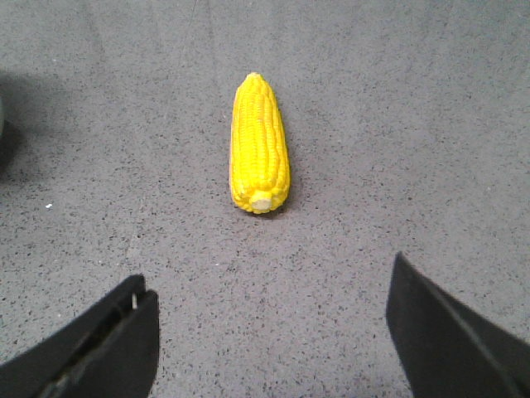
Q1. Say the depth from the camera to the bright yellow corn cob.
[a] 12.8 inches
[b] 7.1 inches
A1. [a] 12.8 inches

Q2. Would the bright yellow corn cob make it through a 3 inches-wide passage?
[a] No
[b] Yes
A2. [b] Yes

